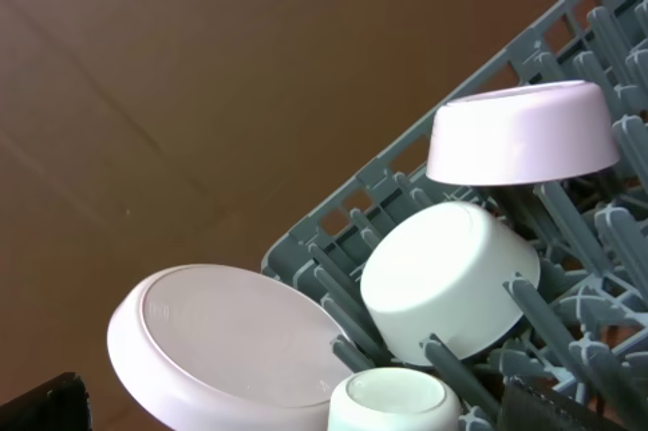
(1) In this image, is the white bowl seen at <441, 263> narrower than 15 cm?
a: No
b: Yes
Solution: b
(2) what depth is the white bowl seen at <441, 263> at
a: 25.7 cm
b: 39.7 cm
c: 61.3 cm
d: 16.6 cm
Solution: a
